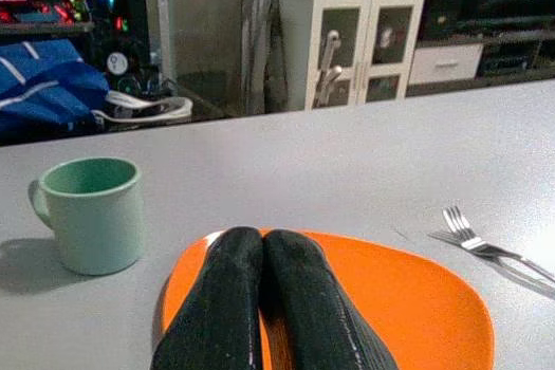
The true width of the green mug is 7.8 centimeters.
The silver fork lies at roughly 39.8 centimeters from the camera.
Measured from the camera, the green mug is 34.9 centimeters away.
